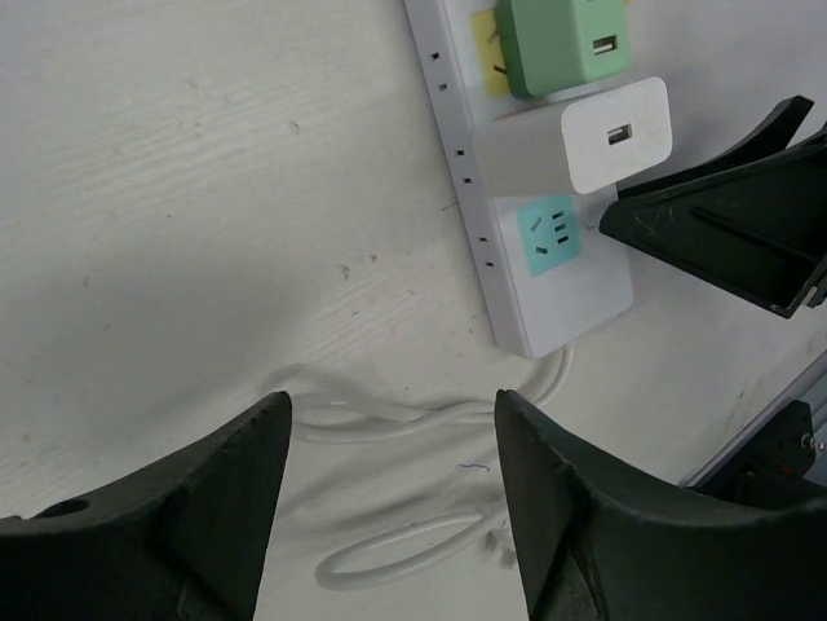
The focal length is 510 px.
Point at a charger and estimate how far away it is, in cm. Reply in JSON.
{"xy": [588, 136], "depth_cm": 17.7}
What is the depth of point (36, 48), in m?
0.169
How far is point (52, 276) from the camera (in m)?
0.180
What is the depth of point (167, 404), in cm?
20.4
